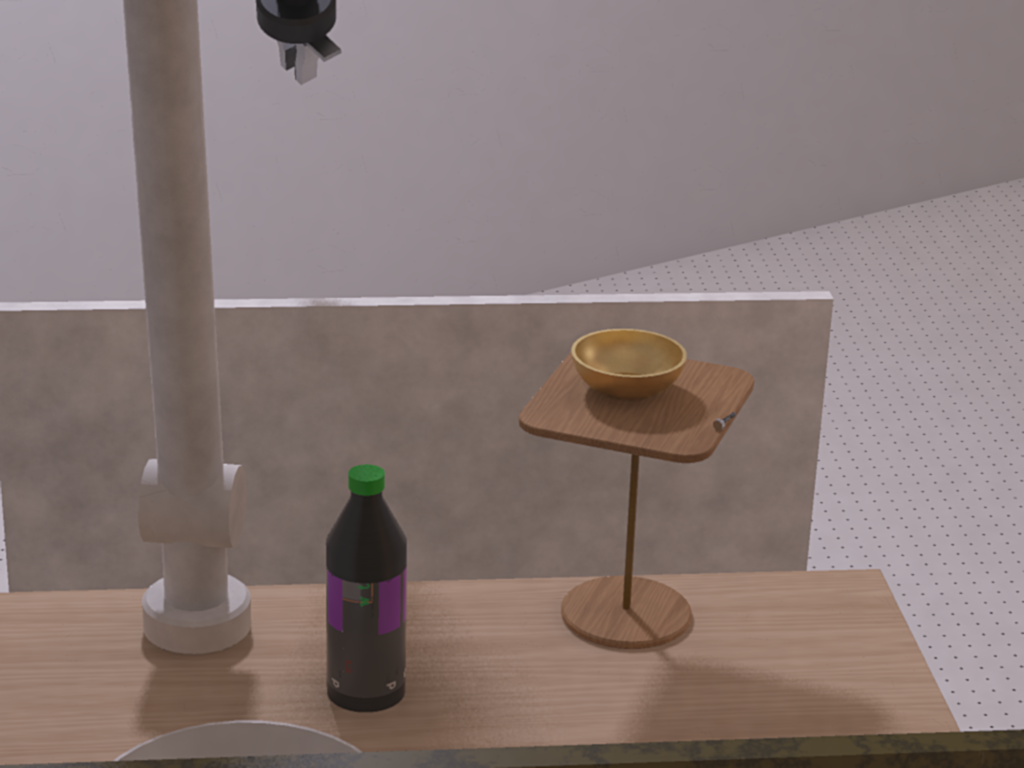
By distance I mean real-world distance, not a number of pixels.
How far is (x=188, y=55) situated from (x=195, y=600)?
0.505 m

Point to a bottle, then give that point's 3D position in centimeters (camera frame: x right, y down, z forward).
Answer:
[366,599], at (-12.0, 17.7, 184.8)

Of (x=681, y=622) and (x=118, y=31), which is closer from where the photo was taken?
(x=681, y=622)

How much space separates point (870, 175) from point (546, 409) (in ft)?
11.676

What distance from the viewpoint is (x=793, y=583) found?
211.2 centimetres

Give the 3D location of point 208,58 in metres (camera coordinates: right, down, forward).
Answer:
(-0.572, -0.613, 4.235)

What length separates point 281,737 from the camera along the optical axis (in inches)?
70.71

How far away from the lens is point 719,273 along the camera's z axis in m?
5.035

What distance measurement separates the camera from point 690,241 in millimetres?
5105

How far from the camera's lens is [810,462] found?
7.963ft

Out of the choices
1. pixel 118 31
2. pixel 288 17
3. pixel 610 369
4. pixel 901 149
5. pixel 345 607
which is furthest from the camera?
pixel 901 149

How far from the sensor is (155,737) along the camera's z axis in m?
1.776

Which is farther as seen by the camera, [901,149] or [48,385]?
[901,149]

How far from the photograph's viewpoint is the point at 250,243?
14.578 ft

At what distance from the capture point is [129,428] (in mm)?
2326

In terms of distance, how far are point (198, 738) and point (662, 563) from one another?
0.795 meters

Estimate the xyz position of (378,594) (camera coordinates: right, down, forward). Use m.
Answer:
(-0.110, 0.173, 1.849)

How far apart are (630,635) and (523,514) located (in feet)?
1.418
